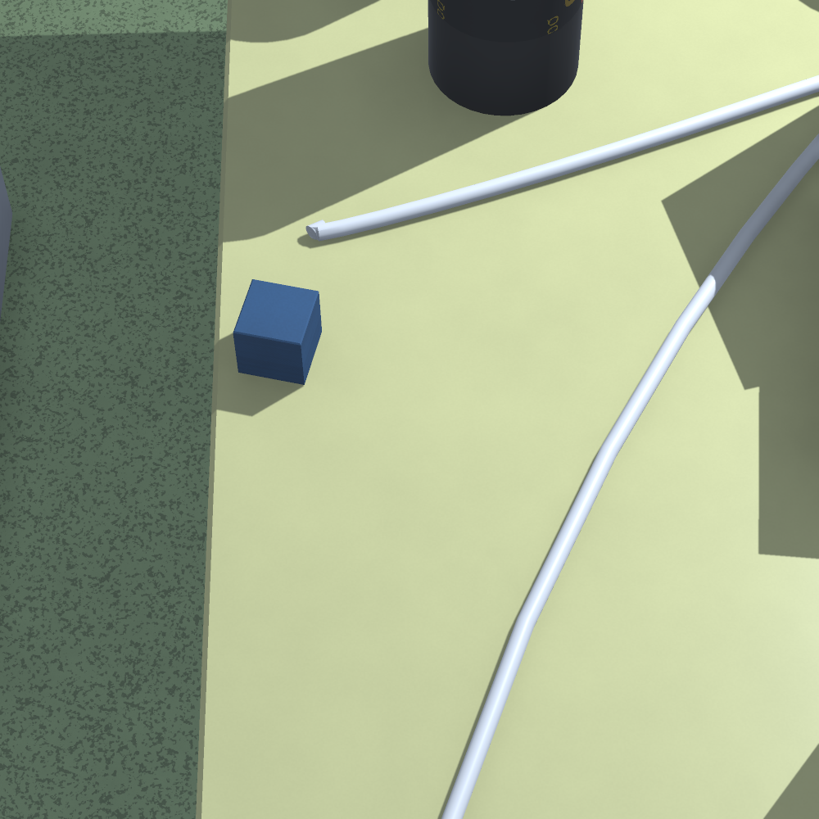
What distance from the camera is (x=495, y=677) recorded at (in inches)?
25.65

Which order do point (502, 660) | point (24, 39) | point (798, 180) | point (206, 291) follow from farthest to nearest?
point (24, 39)
point (206, 291)
point (798, 180)
point (502, 660)

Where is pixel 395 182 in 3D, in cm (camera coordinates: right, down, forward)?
(-0.5, -8.7, 77.8)

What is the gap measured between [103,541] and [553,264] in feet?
2.854

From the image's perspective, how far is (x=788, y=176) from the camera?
76.9cm

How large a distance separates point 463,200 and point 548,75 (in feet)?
0.206

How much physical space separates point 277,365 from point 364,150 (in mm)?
114

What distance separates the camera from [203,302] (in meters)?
1.692

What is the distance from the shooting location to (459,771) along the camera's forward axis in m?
0.633

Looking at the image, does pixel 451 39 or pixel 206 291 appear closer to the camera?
pixel 451 39

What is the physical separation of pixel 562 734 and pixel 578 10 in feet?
0.939

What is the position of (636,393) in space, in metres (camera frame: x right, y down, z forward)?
(0.080, -0.006, 0.713)

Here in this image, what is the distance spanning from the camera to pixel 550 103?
0.800m

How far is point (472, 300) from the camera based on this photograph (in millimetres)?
745

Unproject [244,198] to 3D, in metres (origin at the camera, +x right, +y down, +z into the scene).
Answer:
(-0.063, -0.080, 0.774)

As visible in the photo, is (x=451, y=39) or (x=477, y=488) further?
(x=451, y=39)

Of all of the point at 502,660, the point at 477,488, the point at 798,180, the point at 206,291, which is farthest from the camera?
the point at 206,291

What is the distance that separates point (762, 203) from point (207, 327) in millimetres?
962

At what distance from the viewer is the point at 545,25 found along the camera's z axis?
76.2 centimetres

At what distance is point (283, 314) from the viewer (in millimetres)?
711

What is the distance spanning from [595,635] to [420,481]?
0.083 meters

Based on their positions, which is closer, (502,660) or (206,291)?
(502,660)

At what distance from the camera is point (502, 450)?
70.7cm
